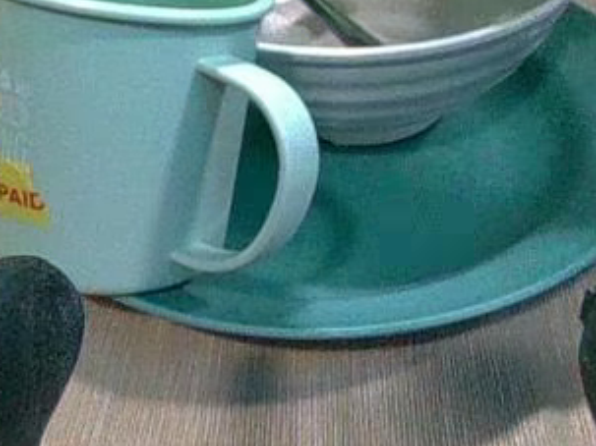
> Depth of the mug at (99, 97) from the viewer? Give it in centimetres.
18.3 centimetres
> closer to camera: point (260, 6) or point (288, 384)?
Point (260, 6)
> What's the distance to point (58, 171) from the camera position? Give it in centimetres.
19.2 centimetres
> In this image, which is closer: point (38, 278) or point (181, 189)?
Point (38, 278)
